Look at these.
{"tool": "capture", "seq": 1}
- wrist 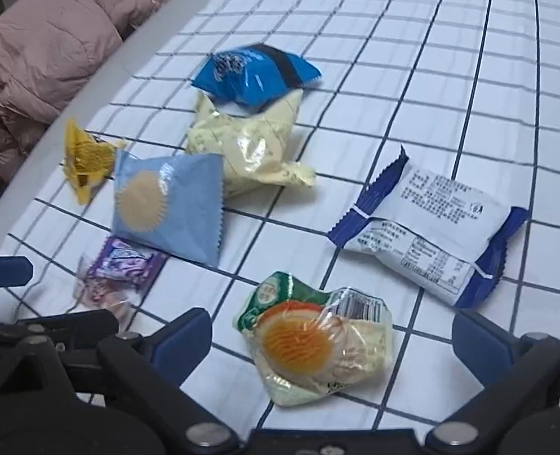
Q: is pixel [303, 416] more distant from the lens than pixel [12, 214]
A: no
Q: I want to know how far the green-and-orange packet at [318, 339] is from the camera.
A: 157 mm
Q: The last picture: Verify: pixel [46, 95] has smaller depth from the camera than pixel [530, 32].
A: no
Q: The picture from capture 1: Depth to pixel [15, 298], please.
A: 261 mm
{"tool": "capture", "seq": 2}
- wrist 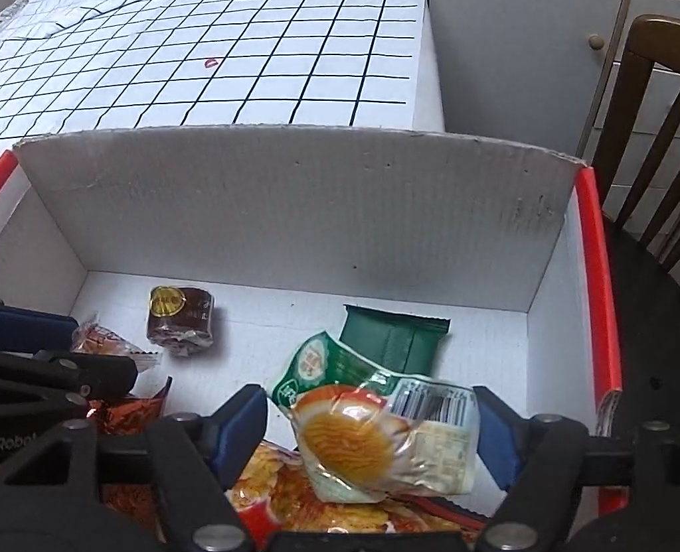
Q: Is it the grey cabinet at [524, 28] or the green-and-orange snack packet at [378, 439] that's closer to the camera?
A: the green-and-orange snack packet
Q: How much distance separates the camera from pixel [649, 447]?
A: 72 mm
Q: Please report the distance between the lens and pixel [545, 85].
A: 683 mm
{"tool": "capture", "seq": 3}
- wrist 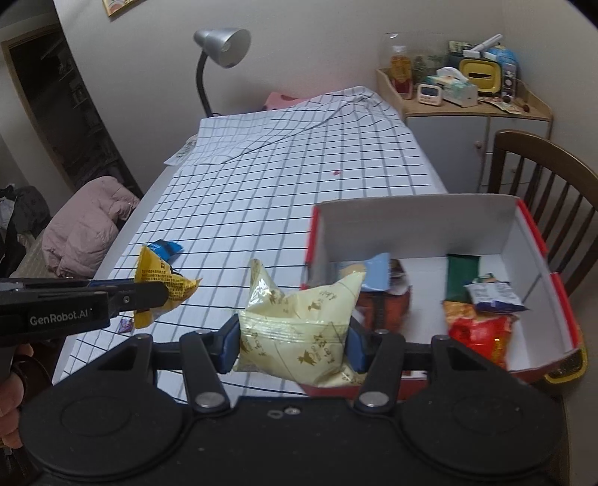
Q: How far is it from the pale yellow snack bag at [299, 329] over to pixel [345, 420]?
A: 67 mm
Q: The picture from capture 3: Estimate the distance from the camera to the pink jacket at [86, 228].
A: 923 mm
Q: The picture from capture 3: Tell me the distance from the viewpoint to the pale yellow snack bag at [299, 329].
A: 117 mm
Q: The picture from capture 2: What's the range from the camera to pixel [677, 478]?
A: 69 mm
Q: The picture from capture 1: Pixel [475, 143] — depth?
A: 233 mm
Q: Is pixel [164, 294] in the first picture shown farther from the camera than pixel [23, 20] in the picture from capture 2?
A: no
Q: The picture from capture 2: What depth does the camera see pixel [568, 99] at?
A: 699 mm
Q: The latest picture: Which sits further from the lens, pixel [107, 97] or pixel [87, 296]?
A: pixel [107, 97]
